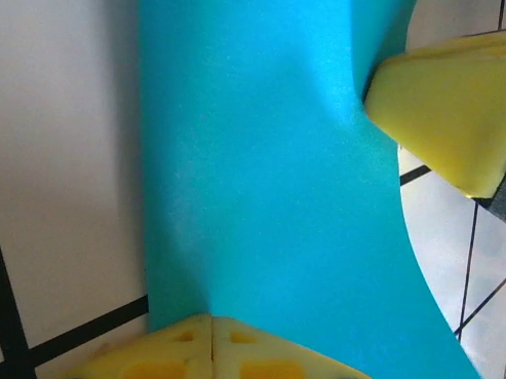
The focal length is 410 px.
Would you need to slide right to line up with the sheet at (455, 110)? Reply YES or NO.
YES
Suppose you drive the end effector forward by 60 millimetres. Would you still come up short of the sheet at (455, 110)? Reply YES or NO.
NO
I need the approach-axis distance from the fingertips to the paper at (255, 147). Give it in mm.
16 millimetres
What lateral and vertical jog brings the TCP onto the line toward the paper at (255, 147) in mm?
right by 10 millimetres / up by 41 millimetres
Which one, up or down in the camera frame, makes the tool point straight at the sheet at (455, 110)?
up
